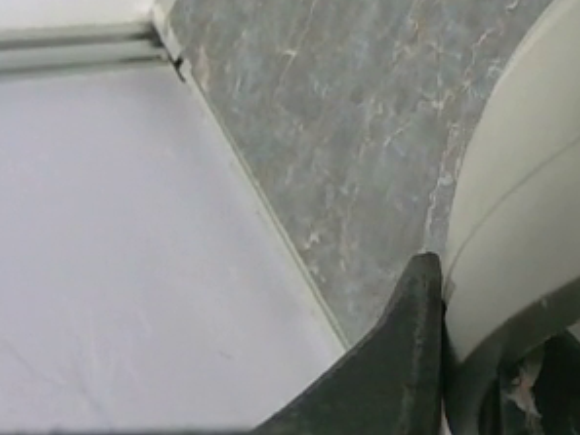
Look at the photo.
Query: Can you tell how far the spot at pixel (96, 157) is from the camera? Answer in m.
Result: 0.733 m
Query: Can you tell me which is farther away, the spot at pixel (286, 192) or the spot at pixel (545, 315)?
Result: the spot at pixel (286, 192)
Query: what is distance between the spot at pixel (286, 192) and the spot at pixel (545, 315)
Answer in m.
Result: 0.580 m
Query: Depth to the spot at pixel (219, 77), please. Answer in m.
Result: 0.694 m
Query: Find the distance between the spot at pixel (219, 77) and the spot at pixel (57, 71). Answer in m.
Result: 0.147 m
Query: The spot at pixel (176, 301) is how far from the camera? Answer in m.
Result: 0.697 m
